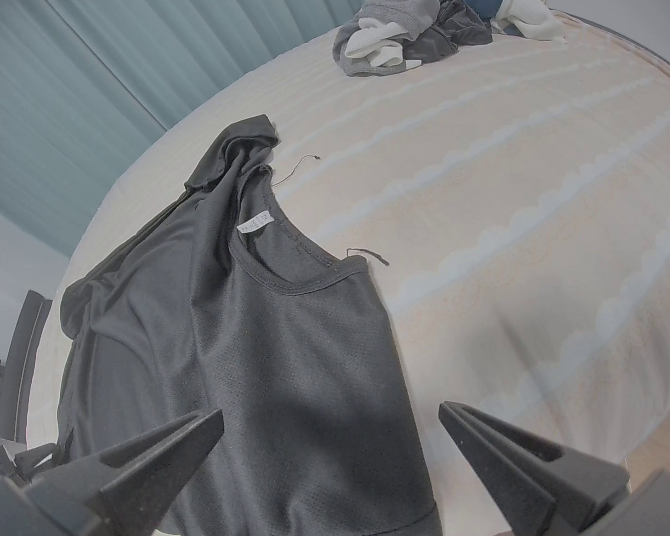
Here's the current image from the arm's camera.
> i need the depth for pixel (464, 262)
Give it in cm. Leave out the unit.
12.9
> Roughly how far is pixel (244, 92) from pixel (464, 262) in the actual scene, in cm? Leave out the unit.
80.2
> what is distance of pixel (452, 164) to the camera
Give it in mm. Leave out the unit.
170
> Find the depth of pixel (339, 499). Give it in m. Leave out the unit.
0.077
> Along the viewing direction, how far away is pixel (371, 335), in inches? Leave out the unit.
4.6
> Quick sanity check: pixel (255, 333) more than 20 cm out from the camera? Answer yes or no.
No
